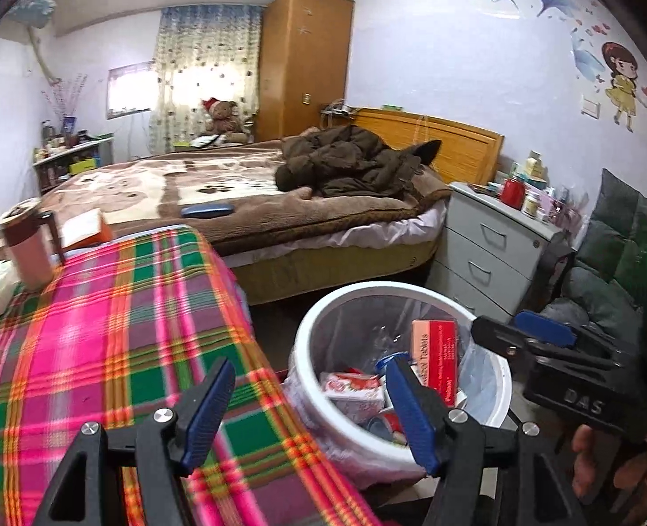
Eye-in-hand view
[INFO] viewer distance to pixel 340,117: 1.8 m
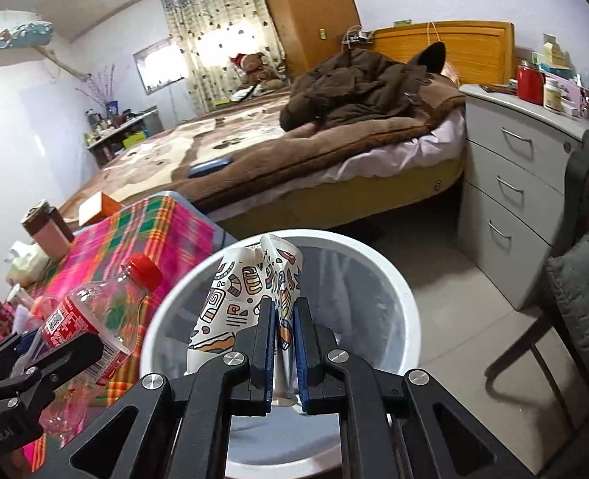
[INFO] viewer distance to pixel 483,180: 0.6 m
